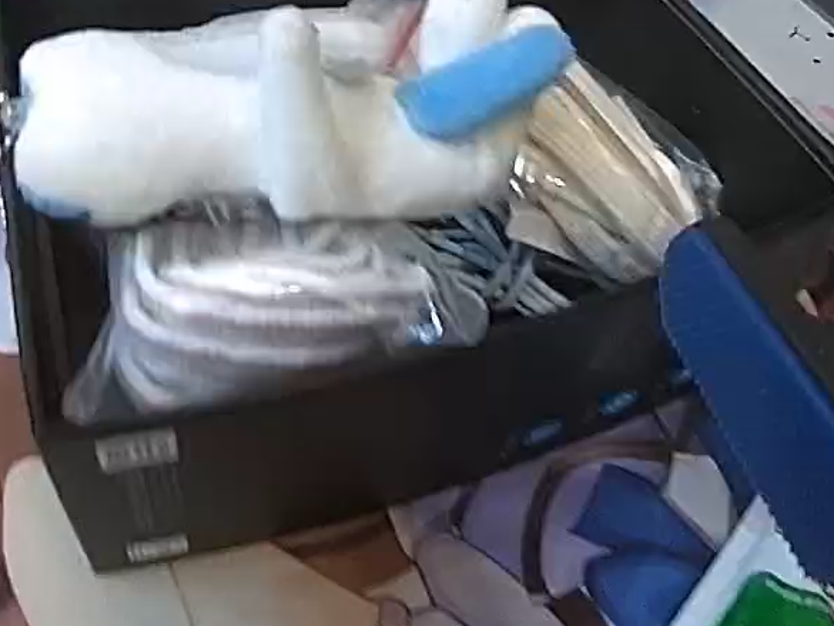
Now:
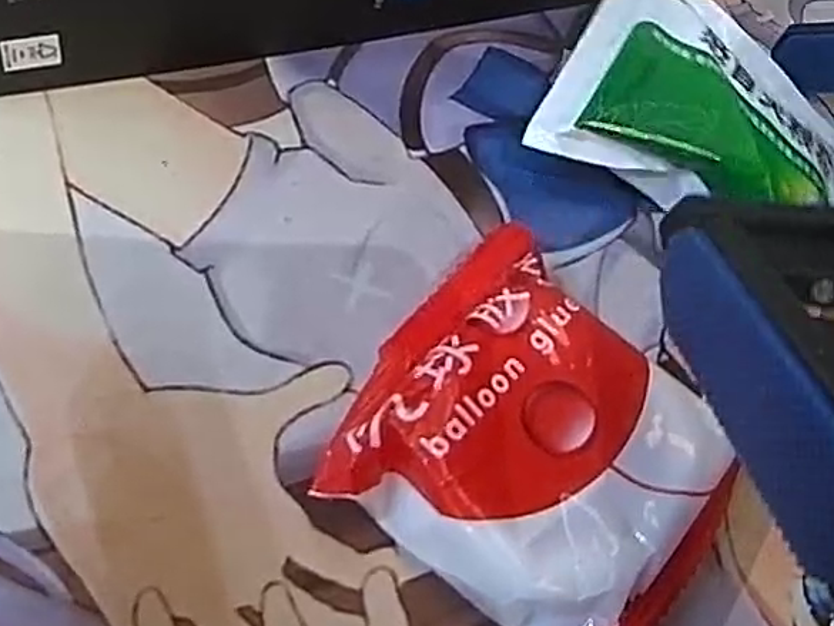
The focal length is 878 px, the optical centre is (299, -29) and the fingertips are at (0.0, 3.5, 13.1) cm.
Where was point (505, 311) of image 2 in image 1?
out of view
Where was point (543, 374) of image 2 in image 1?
out of view
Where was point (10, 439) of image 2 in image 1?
out of view
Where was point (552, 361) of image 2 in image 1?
out of view
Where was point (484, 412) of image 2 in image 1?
out of view
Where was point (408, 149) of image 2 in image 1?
[531, 595]
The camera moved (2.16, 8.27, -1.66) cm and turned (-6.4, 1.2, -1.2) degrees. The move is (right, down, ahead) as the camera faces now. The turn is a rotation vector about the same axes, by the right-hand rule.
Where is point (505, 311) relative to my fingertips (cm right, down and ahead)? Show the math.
Match in image 1: out of view, so can't triangulate
Depth ≈ 12.9 cm
Right of the camera ≈ 3.3 cm
Down from the camera ≈ 5.4 cm
Offset = (right, down, depth) - fingertips = (3.3, 5.4, 12.9) - (0.0, 3.5, 13.1) = (3.3, 1.9, -0.2) cm
Between the fingers? maybe
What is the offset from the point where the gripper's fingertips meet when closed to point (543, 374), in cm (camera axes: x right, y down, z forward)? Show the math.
Match in image 1: out of view, so can't triangulate
Depth ≈ 12.2 cm
Right of the camera ≈ 3.8 cm
Down from the camera ≈ 6.2 cm
Offset = (right, down, depth) - fingertips = (3.8, 6.2, 12.2) - (0.0, 3.5, 13.1) = (3.8, 2.7, -0.9) cm
Between the fingers? no
